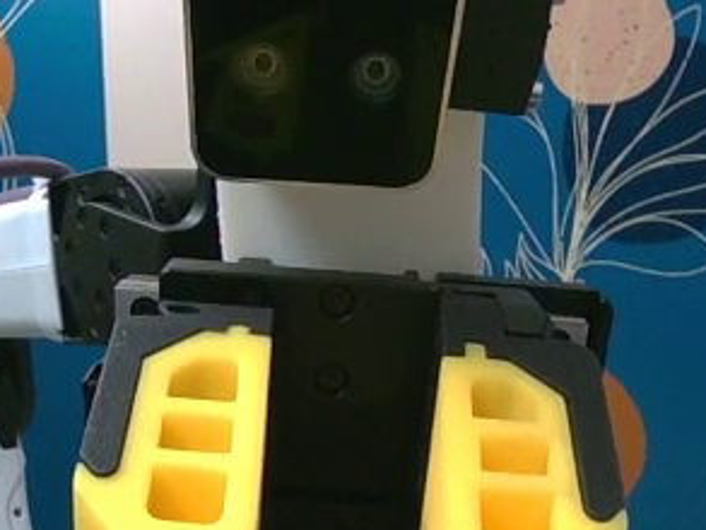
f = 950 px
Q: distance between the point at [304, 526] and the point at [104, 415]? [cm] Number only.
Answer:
6.0
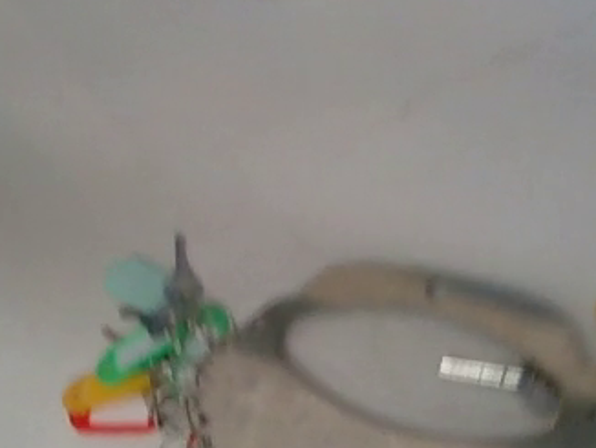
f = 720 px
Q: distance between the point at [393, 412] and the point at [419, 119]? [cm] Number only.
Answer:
14.2
